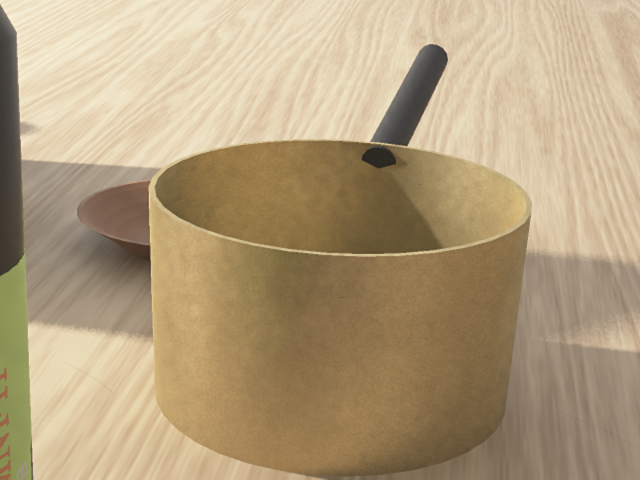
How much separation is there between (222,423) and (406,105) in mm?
274

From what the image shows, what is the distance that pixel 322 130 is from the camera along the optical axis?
1.23 m

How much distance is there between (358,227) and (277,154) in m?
0.07

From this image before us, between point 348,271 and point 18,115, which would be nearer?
point 18,115

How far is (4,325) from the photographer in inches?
17.21

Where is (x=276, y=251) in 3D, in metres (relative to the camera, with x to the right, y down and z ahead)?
(-0.020, 0.005, 0.583)

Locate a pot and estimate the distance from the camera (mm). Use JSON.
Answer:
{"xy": [337, 321], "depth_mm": 590}

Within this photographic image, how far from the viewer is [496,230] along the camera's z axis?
71.6cm

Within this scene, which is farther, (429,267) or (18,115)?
(429,267)

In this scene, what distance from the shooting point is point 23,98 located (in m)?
1.30

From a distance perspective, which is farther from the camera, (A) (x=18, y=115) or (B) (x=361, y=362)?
(B) (x=361, y=362)

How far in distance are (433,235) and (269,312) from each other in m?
0.19

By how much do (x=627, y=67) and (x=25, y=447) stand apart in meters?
1.25

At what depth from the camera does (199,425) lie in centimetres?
64.0

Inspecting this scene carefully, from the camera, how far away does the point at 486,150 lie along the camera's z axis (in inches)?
46.91

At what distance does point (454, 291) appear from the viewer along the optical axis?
60.2 cm

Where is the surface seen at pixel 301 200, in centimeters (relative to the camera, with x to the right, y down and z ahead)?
(-1.1, -2.4, 77.2)

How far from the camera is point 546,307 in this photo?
83.5 cm
